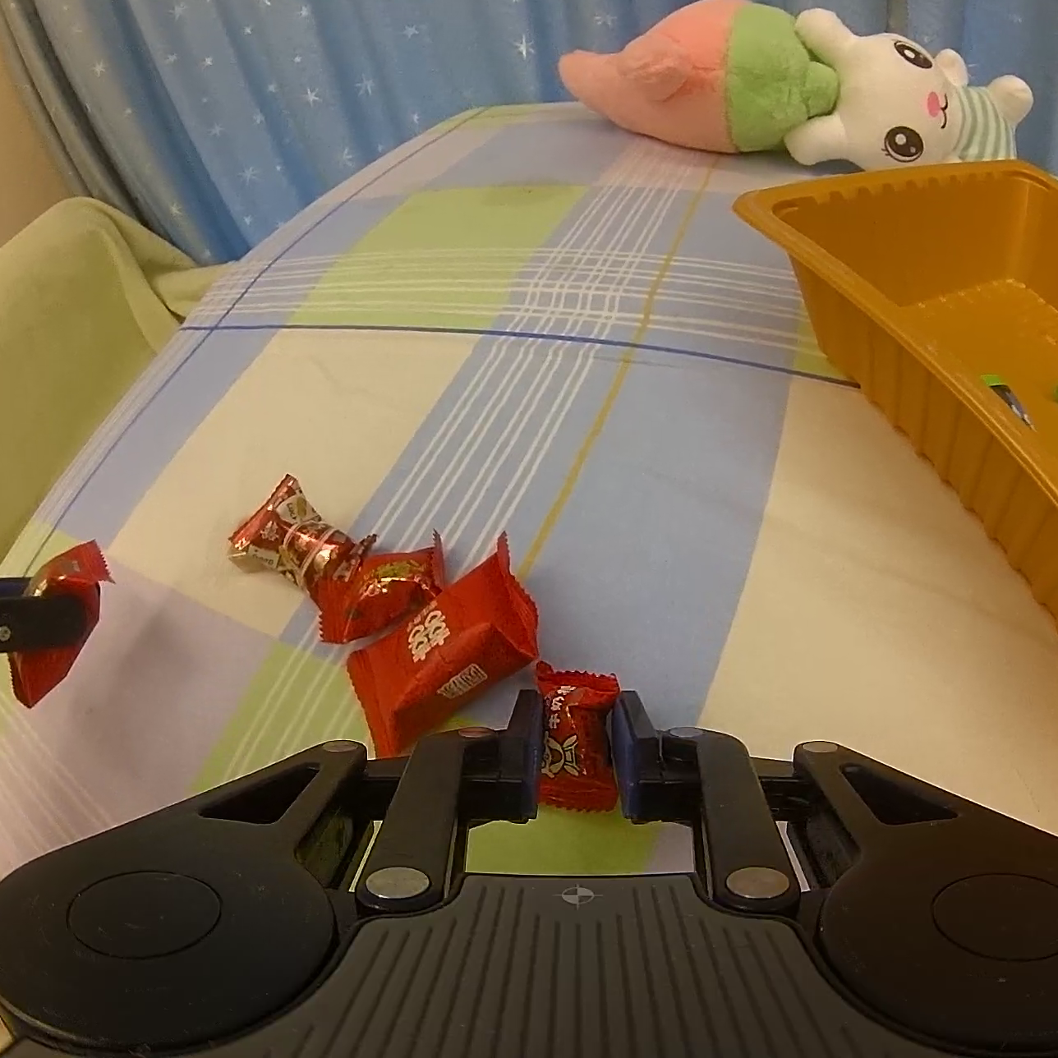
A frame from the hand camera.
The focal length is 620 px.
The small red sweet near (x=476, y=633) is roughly 0.029 metres across.
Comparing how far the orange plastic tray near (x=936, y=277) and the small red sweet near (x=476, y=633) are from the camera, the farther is the orange plastic tray.
